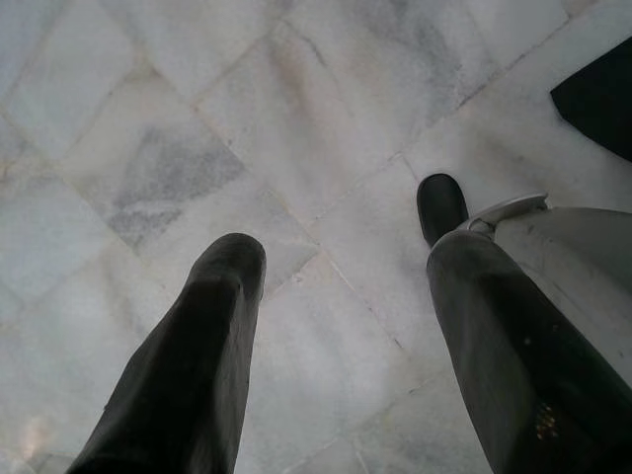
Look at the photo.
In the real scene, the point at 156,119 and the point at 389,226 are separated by 41 centimeters, point to point.
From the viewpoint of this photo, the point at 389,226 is 61 centimeters away.
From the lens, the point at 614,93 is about 55 centimeters away.
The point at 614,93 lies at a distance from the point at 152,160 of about 70 centimeters.
